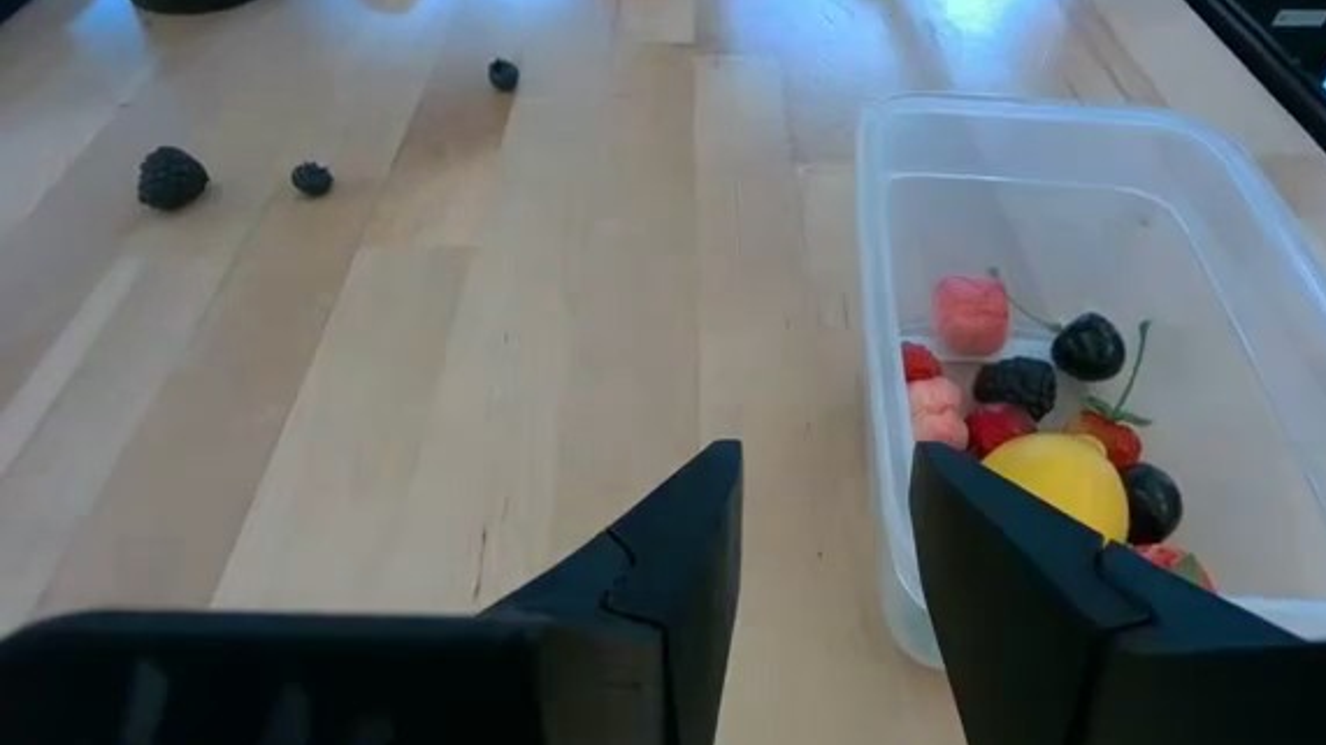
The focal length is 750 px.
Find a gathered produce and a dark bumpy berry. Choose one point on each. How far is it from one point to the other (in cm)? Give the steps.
Gathered produce: at (1034, 411), depth: about 27.0 cm
Dark bumpy berry: at (170, 179), depth: about 32.6 cm
Difference in the image plane: about 36.9 cm
Depth difference = 32.6 - 27.0 = 5.6 cm
Total distance = sqrt(difference in the image plane^2 + depth difference^2) = sqrt(36.9^2 + 5.6^2) = 37.3 cm
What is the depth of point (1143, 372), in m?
0.29
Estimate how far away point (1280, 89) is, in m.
0.42
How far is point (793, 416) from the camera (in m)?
0.28
